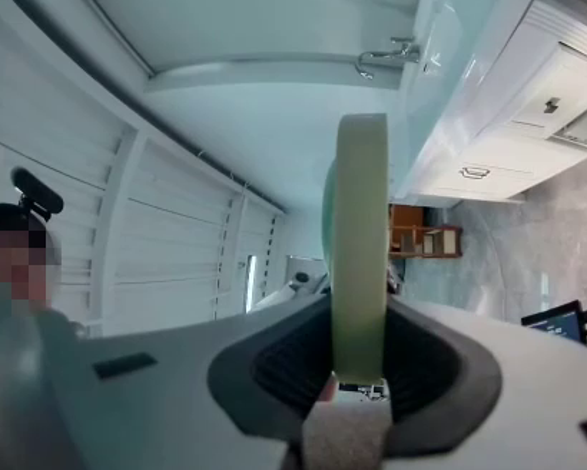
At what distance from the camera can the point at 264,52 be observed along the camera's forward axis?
0.95m

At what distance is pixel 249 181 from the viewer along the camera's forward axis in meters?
3.23

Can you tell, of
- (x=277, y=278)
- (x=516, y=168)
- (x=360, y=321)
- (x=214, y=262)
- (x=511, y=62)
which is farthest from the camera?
(x=277, y=278)

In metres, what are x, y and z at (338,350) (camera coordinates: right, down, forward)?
(0.018, 0.054, 0.098)

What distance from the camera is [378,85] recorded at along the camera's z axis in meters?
0.85

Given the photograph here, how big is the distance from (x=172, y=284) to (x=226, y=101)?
2066mm

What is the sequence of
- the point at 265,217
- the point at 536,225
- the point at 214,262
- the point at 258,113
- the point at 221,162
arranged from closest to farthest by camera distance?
the point at 536,225
the point at 258,113
the point at 221,162
the point at 214,262
the point at 265,217

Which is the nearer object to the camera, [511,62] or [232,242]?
[511,62]

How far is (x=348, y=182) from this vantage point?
0.09 m

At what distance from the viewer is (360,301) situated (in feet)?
0.31

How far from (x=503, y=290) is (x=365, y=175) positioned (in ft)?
5.25

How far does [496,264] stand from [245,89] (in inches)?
77.87

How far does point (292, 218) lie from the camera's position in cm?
511.6

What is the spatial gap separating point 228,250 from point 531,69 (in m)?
3.62

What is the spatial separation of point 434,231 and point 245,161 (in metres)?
2.18

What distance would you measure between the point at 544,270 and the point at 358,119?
134.0 cm

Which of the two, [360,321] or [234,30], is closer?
[360,321]

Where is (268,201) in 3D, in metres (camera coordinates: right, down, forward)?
(-0.500, -0.643, 4.276)

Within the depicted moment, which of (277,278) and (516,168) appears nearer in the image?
(516,168)

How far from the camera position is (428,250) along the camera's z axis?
2077mm

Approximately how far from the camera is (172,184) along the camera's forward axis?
7.294 feet

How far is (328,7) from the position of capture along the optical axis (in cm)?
59.6

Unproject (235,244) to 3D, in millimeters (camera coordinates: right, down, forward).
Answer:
(-884, 153, 3427)
